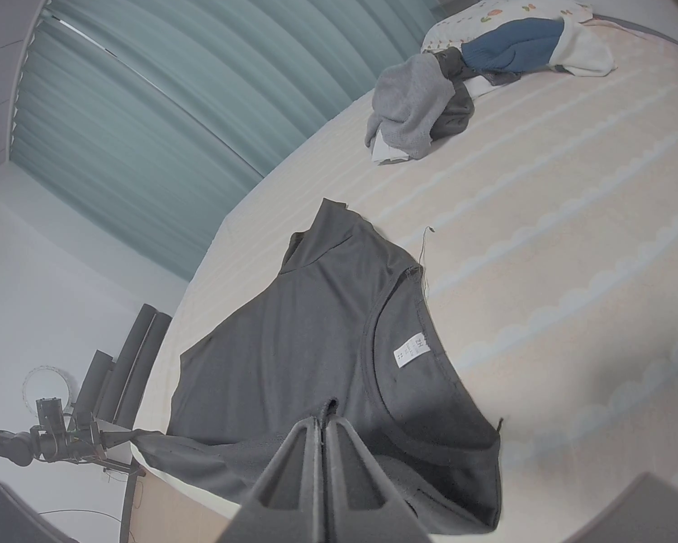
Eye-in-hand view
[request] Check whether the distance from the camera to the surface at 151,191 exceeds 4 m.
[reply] no
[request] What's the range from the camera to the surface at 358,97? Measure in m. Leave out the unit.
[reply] 1.23
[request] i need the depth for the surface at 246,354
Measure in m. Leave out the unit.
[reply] 0.35
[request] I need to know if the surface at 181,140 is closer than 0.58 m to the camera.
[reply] no
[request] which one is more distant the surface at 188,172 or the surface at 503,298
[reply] surface at 188,172
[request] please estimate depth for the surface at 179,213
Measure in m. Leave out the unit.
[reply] 1.70
